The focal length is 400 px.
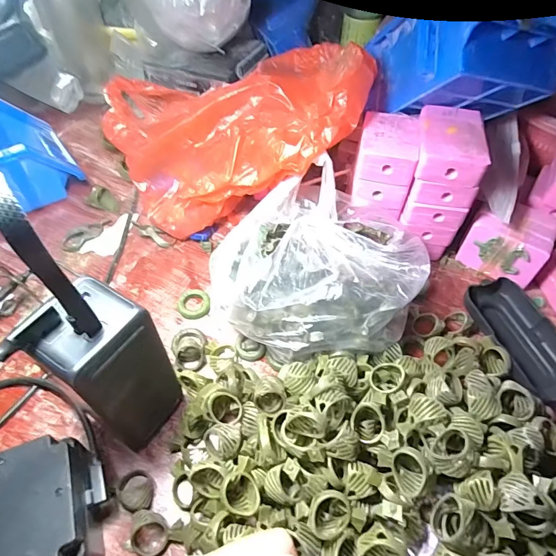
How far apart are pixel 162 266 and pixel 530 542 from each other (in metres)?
0.362

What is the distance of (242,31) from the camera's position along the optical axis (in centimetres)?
56.7

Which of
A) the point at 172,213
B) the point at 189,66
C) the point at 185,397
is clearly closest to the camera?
the point at 185,397

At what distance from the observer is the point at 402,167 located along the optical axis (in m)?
0.341

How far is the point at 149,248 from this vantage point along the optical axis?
0.425 m

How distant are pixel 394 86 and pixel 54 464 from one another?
414mm

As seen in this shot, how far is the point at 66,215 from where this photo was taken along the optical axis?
1.522ft

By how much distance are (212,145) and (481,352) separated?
12.52 inches

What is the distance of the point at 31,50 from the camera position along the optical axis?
1.902ft

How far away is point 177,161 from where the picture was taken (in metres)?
0.419

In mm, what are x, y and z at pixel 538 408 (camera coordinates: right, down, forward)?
(191, 95, 291)

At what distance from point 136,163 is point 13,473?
0.987 ft

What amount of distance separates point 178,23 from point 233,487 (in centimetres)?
46.6

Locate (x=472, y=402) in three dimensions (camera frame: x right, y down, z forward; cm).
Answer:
(13.6, 8.7, 27.6)

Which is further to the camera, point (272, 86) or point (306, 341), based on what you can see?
point (272, 86)

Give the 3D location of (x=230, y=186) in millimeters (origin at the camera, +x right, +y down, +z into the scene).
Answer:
(-47, -89, 388)

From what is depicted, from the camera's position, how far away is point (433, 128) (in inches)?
13.60

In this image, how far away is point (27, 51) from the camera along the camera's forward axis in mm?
580

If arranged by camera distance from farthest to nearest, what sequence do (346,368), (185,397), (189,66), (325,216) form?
(189,66), (325,216), (185,397), (346,368)

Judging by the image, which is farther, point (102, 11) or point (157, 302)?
point (102, 11)

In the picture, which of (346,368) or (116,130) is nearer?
(346,368)

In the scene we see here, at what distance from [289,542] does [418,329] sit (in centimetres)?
21.6

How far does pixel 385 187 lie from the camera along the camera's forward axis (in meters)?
0.362
